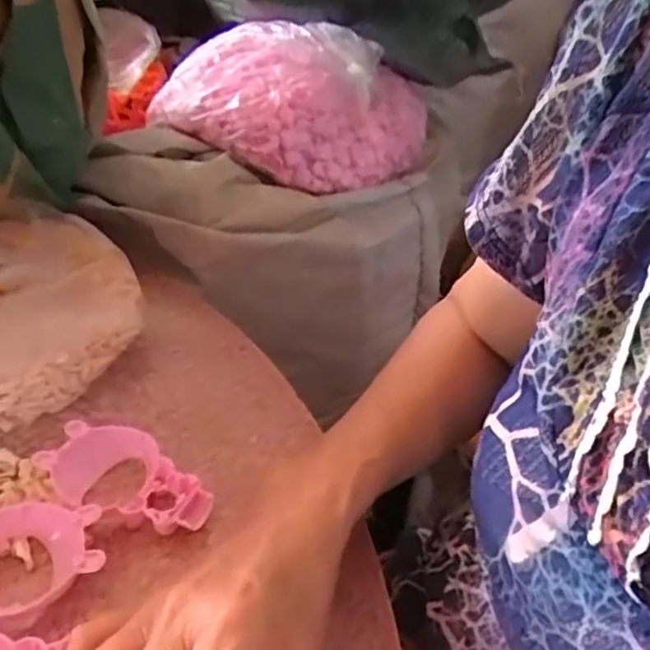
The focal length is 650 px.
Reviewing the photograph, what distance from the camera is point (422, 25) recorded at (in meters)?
0.820

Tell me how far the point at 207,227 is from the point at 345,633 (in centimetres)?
38.8

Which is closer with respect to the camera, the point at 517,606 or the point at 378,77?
the point at 517,606

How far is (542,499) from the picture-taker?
0.888 ft

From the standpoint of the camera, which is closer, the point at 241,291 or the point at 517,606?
the point at 517,606

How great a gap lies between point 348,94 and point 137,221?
271 millimetres

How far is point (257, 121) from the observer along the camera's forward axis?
636mm

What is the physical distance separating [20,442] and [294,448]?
18.0 cm

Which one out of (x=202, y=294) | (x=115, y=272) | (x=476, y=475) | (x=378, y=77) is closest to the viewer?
(x=476, y=475)

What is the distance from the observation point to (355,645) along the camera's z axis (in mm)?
329

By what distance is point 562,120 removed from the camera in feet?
0.958

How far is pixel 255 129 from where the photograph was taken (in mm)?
633

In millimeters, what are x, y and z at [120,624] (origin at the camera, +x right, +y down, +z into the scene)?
(-85, 125, 273)

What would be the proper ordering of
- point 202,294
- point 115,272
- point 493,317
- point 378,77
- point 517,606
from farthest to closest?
point 378,77, point 202,294, point 115,272, point 493,317, point 517,606

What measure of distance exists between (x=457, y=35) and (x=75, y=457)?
0.700m

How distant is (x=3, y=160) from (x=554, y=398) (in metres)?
0.513

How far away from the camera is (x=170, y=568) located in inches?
14.16

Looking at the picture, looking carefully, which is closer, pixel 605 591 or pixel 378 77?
pixel 605 591

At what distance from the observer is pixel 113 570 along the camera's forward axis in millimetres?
355

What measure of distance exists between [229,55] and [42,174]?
27.4cm

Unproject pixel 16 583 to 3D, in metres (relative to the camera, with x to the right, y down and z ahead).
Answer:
(-0.164, 0.138, 0.348)

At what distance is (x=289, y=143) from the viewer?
644 mm

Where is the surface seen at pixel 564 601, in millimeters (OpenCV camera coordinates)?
(94, 108, 256)
